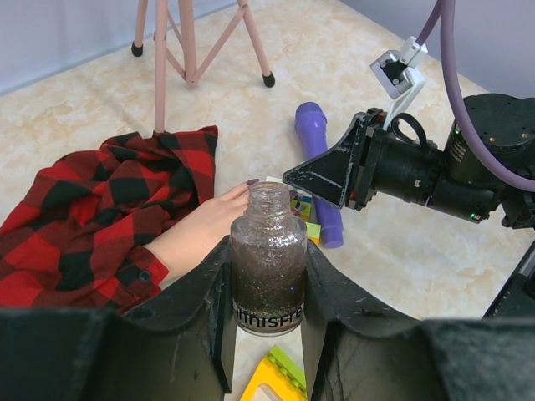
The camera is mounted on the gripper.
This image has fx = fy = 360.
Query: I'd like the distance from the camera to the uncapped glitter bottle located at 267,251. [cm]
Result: 10.3 cm.
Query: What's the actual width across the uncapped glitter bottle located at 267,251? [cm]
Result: 2.3 cm.
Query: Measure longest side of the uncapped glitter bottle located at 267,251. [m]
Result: 0.048 m.
